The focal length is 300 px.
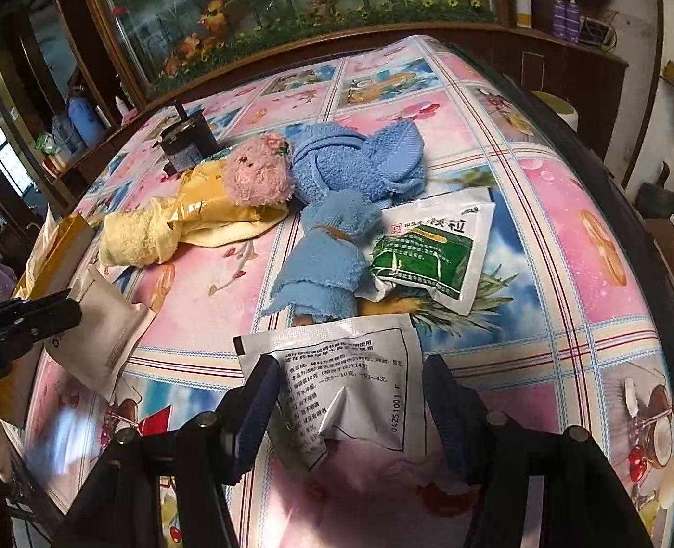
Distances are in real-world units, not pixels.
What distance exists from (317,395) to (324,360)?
15 millimetres

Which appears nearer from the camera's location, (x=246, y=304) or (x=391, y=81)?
(x=246, y=304)

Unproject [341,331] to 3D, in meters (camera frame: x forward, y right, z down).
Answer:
(0.129, 0.002, 0.025)

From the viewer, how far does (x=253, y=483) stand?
104 millimetres

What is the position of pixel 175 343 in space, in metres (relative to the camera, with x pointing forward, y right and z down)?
(0.162, -0.101, 0.042)

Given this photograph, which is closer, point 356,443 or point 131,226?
point 356,443

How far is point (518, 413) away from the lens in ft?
0.306

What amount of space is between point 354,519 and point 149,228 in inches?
8.89

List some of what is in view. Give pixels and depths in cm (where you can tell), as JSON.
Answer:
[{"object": "knotted blue towel", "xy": [350, 189]}, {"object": "green-and-white sachet", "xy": [432, 246], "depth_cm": 13.1}, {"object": "white printed sachet", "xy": [350, 381], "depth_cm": 11.0}, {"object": "pink plush bear", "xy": [258, 174], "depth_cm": 16.3}]

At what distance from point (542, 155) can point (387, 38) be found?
1.119 metres

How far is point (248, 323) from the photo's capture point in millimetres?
157

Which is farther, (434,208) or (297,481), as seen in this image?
(434,208)

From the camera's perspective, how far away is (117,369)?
0.161 meters

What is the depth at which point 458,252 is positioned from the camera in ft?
0.423

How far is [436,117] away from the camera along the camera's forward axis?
0.228m

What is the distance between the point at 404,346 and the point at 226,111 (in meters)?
0.482

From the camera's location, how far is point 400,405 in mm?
109

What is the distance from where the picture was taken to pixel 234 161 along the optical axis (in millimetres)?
170
